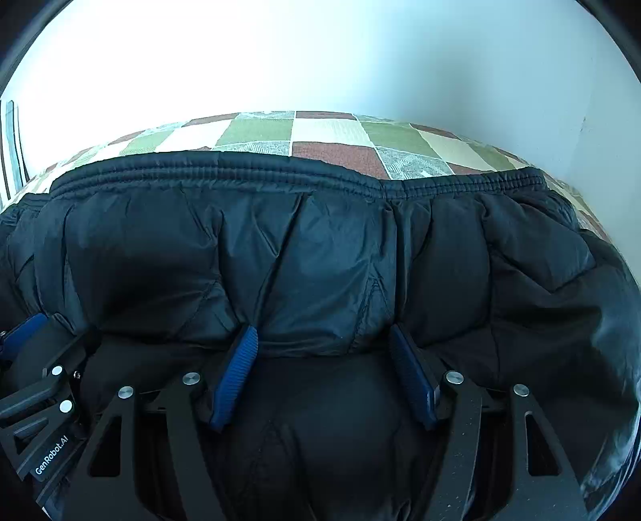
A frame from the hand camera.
Taking the surface at column 466, row 233 as the reference, how far behind it is the surface at column 209, row 79 in depth (mm)?

191 millimetres

What is the Euclidean distance between the bedspread near column 333, row 132 and the jacket near column 321, row 257 (mm)?

256 millimetres

Which is the far one, the bedspread near column 333, row 132 or the jacket near column 321, row 257?

the bedspread

Which is nearer to us in this shot, the surface at column 439, row 142 or the surface at column 186, row 297?

the surface at column 186, row 297

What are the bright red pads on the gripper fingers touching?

The pads are blue, and they're against dark puffy fabric.

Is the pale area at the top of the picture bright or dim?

Bright, almost washed out in places.

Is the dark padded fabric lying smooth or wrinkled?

It is wrinkled, with puffy folds and creases all over.

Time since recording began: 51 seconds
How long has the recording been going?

The recording has been going for 51 seconds.

